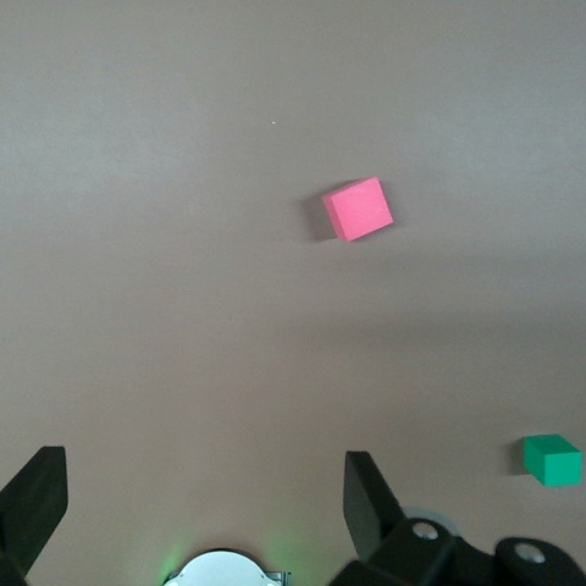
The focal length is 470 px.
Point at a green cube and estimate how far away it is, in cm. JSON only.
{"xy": [553, 460], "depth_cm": 64.0}
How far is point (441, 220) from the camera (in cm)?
62.6
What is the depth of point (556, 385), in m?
0.67
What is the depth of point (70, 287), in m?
0.65
